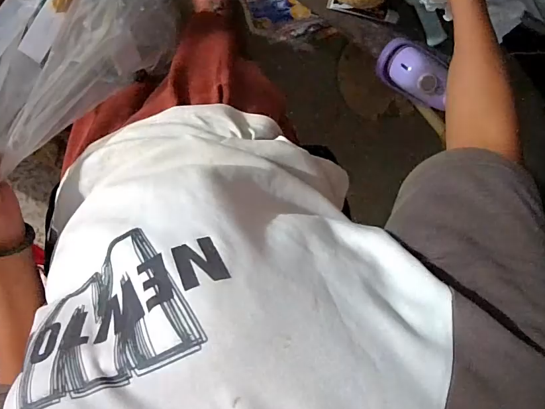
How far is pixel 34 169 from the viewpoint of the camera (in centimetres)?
96.6

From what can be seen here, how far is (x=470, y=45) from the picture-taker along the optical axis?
14.98 inches

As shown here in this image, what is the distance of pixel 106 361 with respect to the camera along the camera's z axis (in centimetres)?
19.0

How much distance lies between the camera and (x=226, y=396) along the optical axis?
170mm

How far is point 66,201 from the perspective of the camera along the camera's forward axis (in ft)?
1.264

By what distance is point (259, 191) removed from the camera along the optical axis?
1.082 feet

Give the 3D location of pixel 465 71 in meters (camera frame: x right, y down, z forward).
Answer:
(0.208, -0.135, 0.384)

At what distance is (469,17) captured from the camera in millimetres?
378

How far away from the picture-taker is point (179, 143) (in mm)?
358

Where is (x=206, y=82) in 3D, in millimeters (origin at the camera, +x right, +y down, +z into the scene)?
(-80, -147, 476)

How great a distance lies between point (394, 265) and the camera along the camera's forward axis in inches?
8.95
